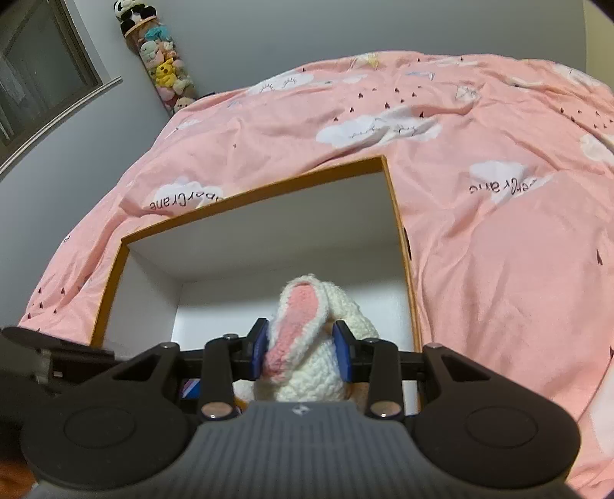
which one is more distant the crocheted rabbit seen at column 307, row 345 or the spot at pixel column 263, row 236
the spot at pixel column 263, row 236
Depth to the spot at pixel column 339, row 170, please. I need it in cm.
19.7 cm
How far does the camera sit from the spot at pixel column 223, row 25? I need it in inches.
52.4 in
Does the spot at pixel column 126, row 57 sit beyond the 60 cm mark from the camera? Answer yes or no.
yes
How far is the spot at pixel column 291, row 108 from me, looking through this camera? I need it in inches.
21.4 in
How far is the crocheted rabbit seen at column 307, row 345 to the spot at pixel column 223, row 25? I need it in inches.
79.9 in
